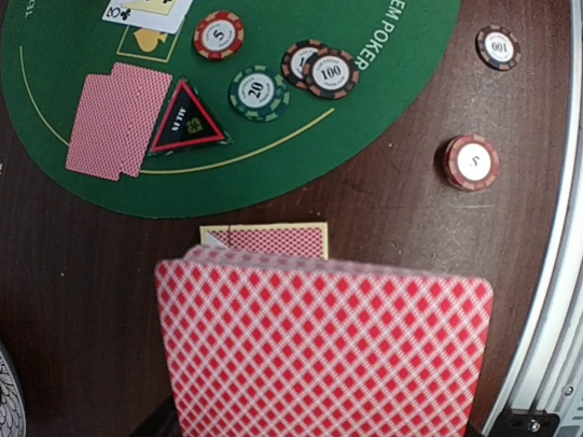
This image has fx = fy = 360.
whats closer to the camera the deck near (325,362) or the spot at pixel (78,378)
the deck near (325,362)

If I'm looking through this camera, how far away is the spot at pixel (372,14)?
~247 millimeters

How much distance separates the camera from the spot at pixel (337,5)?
~249 millimeters

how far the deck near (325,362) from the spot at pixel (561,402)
~339 millimeters

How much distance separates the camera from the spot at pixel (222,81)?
~263 millimeters

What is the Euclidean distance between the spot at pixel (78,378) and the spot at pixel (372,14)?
~429 millimeters

